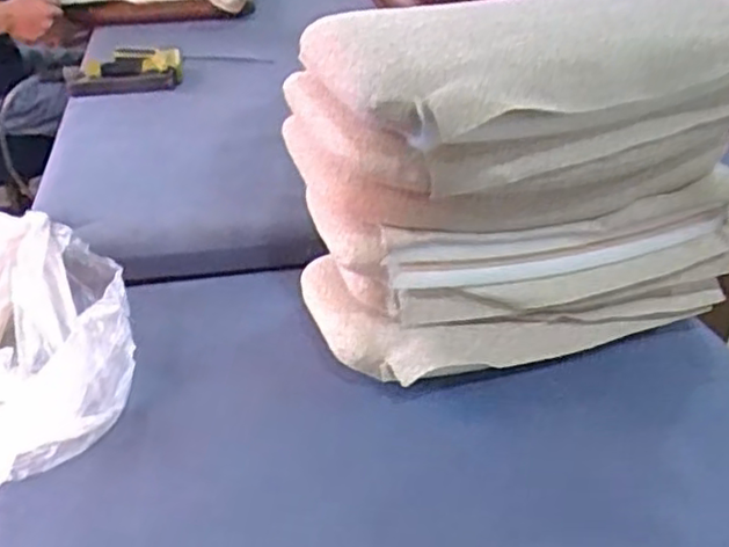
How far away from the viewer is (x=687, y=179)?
2.516 ft

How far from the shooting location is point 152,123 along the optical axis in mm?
1406

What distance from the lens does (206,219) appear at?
109.9 centimetres

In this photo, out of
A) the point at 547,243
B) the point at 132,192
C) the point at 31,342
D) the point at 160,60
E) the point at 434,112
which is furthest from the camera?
the point at 160,60

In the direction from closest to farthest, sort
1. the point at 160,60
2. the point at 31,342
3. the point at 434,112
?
the point at 434,112
the point at 31,342
the point at 160,60

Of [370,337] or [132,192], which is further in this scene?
[132,192]

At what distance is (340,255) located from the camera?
2.363 feet

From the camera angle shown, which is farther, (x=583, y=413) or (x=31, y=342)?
(x=31, y=342)

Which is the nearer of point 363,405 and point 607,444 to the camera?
point 607,444

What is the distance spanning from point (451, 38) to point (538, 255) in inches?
9.14

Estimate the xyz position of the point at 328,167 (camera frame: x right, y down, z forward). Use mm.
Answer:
(-31, -93, 689)

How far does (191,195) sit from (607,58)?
708mm

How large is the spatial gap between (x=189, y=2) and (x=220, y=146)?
0.79 meters

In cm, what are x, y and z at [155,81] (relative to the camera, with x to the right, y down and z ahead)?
(-39.1, -36.0, 150.0)

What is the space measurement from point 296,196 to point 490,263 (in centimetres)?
41.7

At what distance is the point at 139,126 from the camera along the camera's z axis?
1.38m

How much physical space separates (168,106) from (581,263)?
3.098 ft

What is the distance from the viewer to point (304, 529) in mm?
654

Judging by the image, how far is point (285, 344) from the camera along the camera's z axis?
0.88 metres

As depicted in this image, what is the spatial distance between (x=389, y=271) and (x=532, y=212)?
141 mm

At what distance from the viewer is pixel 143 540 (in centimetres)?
63.6

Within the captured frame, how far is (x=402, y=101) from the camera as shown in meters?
0.59

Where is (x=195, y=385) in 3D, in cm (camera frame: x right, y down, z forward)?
(-17.7, 11.8, 82.8)
